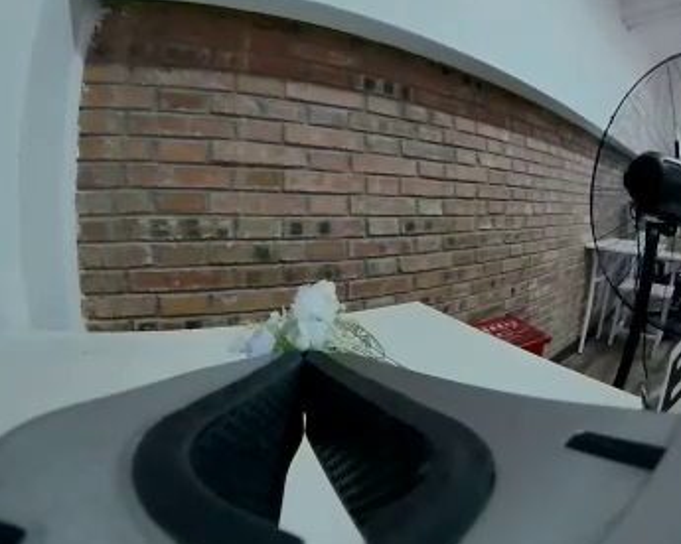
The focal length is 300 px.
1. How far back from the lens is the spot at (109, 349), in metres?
0.358 m
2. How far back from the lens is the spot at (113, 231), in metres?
0.523 m
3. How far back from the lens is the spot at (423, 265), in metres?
0.962 m
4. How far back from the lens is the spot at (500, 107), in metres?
1.026 m
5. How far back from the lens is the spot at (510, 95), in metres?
1.047 m
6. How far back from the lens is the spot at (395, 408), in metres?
0.079 m
